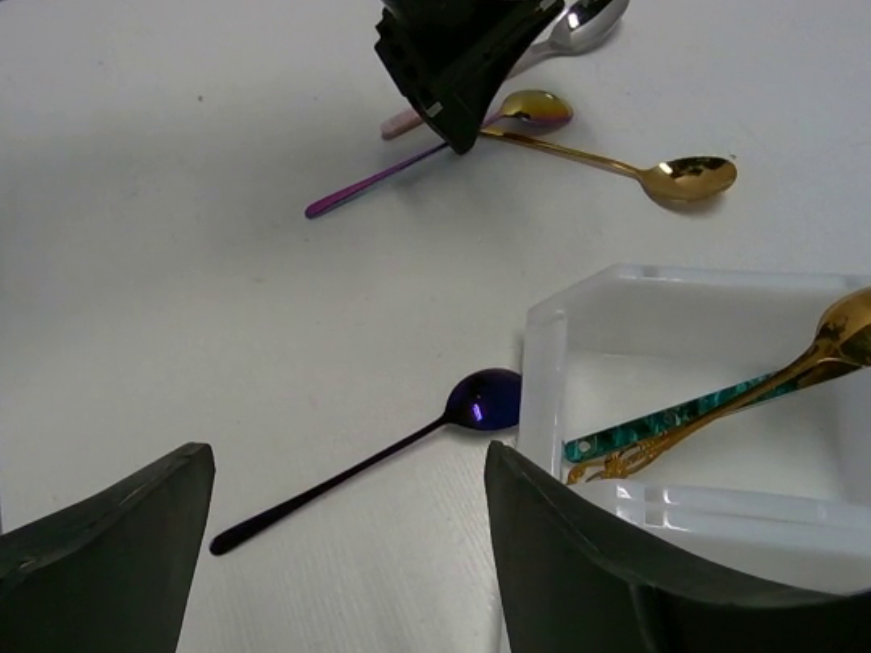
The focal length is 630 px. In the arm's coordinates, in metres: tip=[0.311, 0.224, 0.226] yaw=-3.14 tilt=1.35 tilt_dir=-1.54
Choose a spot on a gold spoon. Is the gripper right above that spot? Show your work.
Gold spoon: at (850, 324)
Spot straight below the gripper: (416, 596)
Gap right in the picture ≈ 0.206 m
Gap up in the picture ≈ 0.104 m
Picture right, in the arm's axes = (cos(yaw), sin(yaw)) = (cos(-3.14), sin(-3.14)) = (-1.000, -0.002)
Picture up, in the arm's axes = (-sin(yaw), cos(yaw)) = (0.002, -1.000)
Move = gap right × picture right + gap up × picture up = 0.206 × (-1.000, -0.002) + 0.104 × (0.002, -1.000) = (-0.206, -0.104) m
Goal = tip + move = (0.311, 0.224) + (-0.206, -0.104) = (0.105, 0.120) m
Length of the move = √((-0.206)² + (-0.104)²) = 0.231 m
Lined up (within 0.02 m)? 0.231 ≥ 0.02, so no
